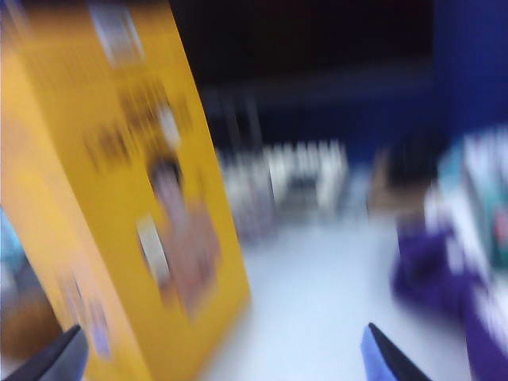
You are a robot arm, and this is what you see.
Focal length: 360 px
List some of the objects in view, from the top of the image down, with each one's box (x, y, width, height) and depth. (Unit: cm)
- yellow box: [2, 2, 246, 379]; 24.3 cm
- black object: [388, 133, 61, 53]; 51.0 cm
- brown object: [368, 149, 62, 68]; 50.2 cm
- purple cloth: [393, 229, 115, 152]; 33.5 cm
- brown object: [1, 291, 61, 69]; 37.6 cm

